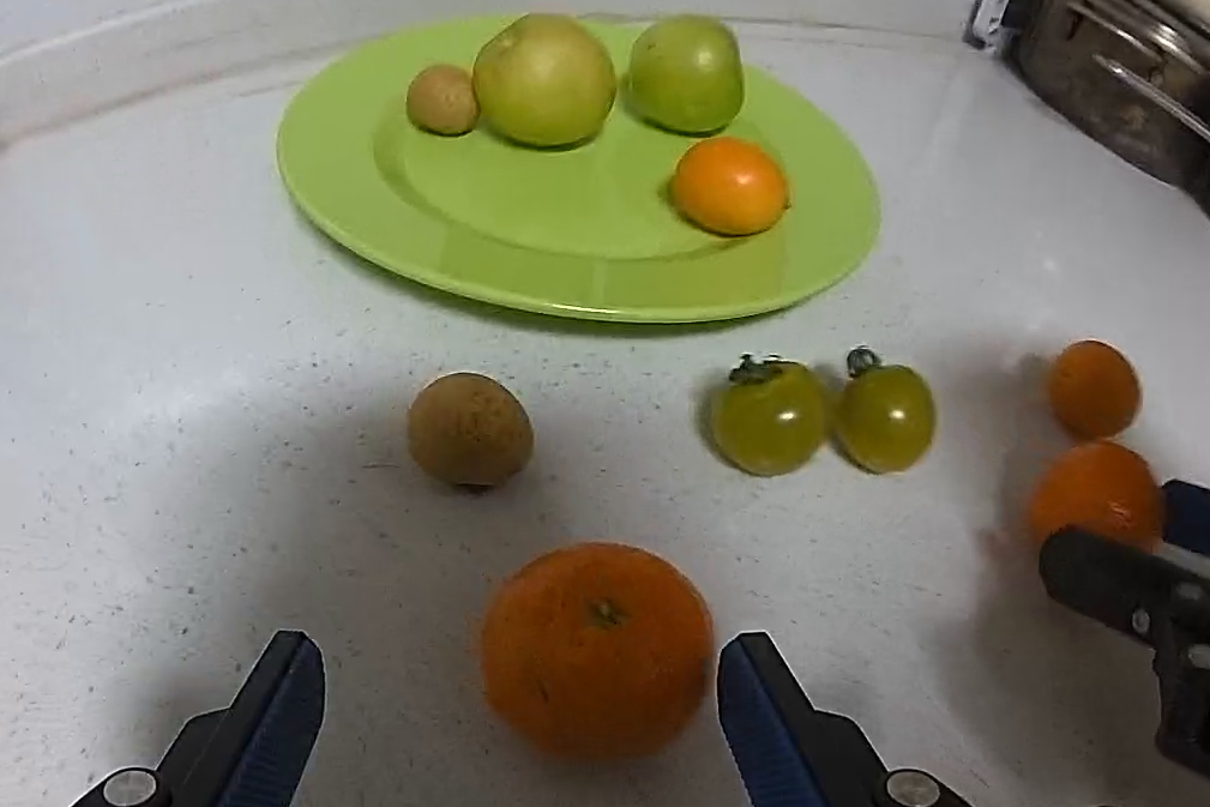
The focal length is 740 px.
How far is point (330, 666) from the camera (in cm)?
14.6
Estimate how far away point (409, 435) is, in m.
0.164
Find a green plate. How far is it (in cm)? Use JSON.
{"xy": [572, 234], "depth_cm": 22.9}
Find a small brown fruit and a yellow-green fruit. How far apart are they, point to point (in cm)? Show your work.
Small brown fruit: pixel (471, 434), depth ≈ 15.9 cm
Yellow-green fruit: pixel (545, 77), depth ≈ 23.0 cm
Offset across the image ≈ 12.7 cm
Depth offset = 23.0 - 15.9 = 7.1 cm
Total distance = sqrt(offset across the image^2 + depth offset^2) = sqrt(12.7^2 + 7.1^2) = 14.5 cm
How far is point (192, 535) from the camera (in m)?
0.161
